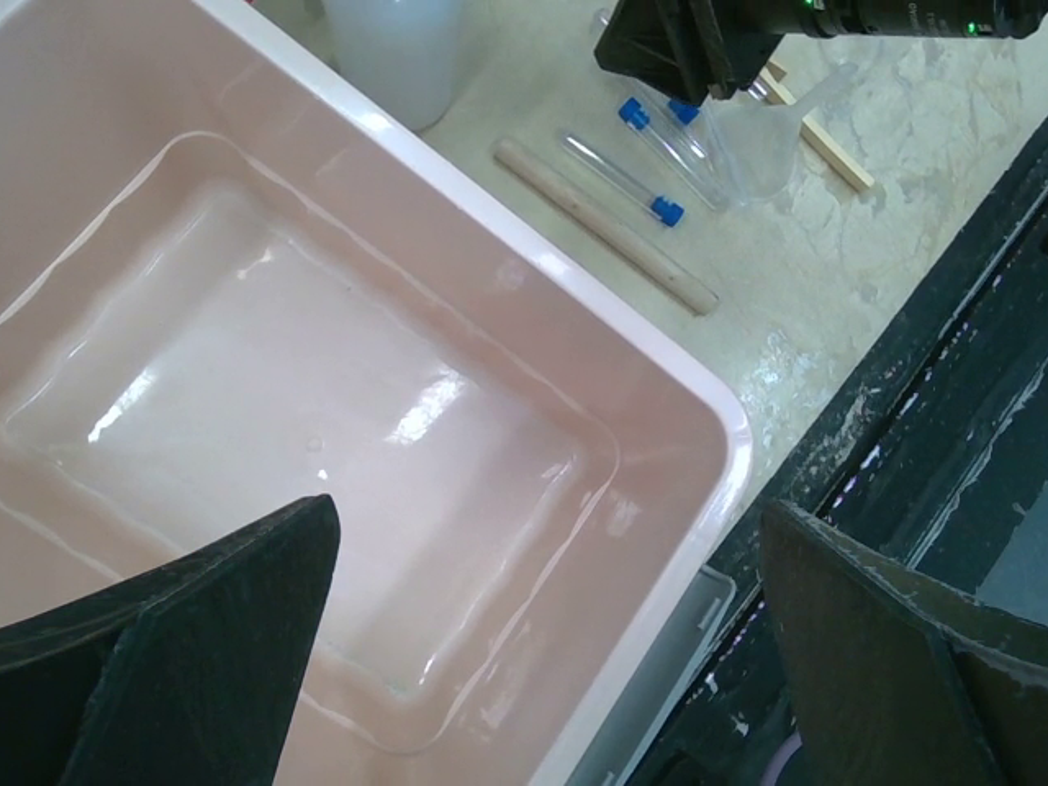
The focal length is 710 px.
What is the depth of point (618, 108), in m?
0.418
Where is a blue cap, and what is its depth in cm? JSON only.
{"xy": [665, 208], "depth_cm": 41.2}
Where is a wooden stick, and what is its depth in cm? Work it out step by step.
Pixel: (516, 156)
Opposite edges: (498, 143), (713, 309)
Apparent size = sqrt((713 - 498)**2 + (309 - 143)**2) = 272 px
Real size ~ 15.4 cm
Depth = focal length * real size / apparent size = 710 * 15.4 / 272 = 40.2 cm
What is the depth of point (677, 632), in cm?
26.1
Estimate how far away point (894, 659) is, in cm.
8.6
